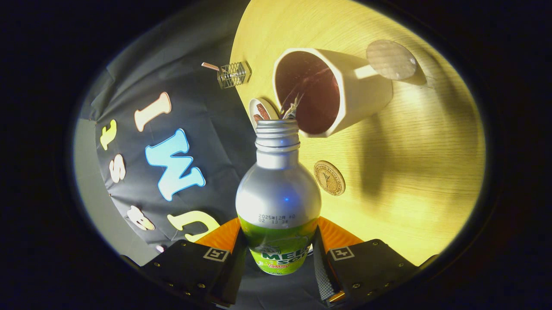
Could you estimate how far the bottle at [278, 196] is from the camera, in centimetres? 7.9 centimetres
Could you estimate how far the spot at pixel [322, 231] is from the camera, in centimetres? 10.2 centimetres
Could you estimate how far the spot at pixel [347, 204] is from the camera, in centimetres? 28.3 centimetres
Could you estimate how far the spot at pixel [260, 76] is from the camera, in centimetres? 36.6 centimetres
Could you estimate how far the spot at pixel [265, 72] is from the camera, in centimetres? 33.5 centimetres
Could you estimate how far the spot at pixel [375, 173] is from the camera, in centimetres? 19.5 centimetres
